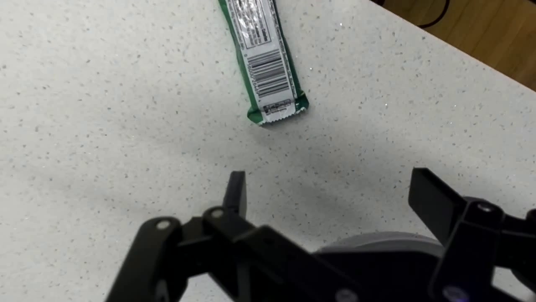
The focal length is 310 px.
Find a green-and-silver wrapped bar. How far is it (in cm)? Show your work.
Pixel: (268, 66)
Edges: (238, 63), (288, 50)
Span in pixels = √((288 - 238)² + (63 - 50)²) = 52 px
True span ≈ 3.9 cm
Distance from the camera = focal length × true span / span in pixels = 310 × 3.9 / 52 = 23.2 cm
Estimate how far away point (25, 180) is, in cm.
27.0
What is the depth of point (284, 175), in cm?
28.6
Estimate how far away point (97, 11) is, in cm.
23.1
